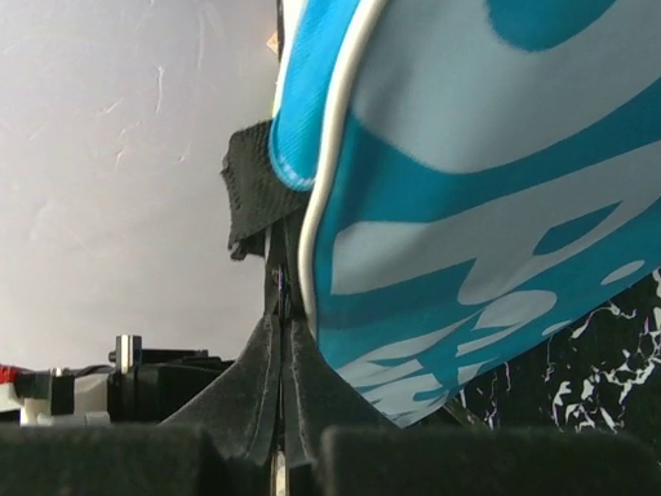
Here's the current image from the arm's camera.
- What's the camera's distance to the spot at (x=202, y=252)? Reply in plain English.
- The camera sees the spot at (x=202, y=252) at a depth of 81.6 cm.
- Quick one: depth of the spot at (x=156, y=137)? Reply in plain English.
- The spot at (x=156, y=137) has a depth from the camera of 72.9 cm.
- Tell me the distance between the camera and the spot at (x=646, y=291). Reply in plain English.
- The spot at (x=646, y=291) sits 31.5 cm from the camera.
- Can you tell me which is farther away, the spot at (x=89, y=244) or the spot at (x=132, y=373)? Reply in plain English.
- Between the spot at (x=89, y=244) and the spot at (x=132, y=373), the object deeper in the scene is the spot at (x=89, y=244).
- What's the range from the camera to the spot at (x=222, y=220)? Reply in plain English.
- The distance from the camera to the spot at (x=222, y=220) is 81.5 cm.
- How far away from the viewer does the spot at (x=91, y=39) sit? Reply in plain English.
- The depth of the spot at (x=91, y=39) is 65.3 cm.
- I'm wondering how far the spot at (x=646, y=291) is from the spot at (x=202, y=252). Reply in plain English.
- The direct distance between the spot at (x=202, y=252) and the spot at (x=646, y=291) works out to 61.8 cm.
